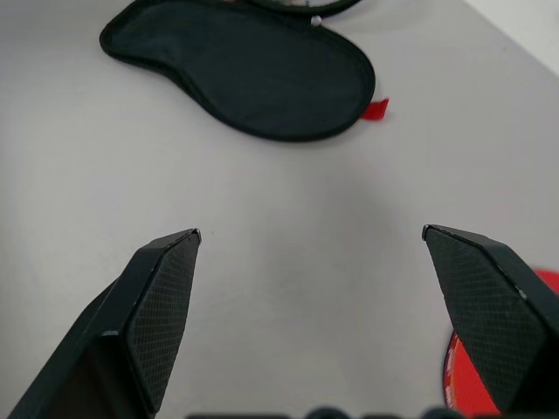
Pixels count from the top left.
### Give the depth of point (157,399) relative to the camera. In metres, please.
~0.071 m.

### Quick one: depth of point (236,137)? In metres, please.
~0.284 m.

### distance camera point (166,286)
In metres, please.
~0.076 m.

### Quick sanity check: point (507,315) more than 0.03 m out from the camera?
Yes.

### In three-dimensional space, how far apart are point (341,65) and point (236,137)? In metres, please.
~0.135 m.

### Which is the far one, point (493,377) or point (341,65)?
Point (341,65).

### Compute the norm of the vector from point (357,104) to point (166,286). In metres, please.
~0.277 m.

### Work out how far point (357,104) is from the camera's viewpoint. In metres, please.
~0.309 m.

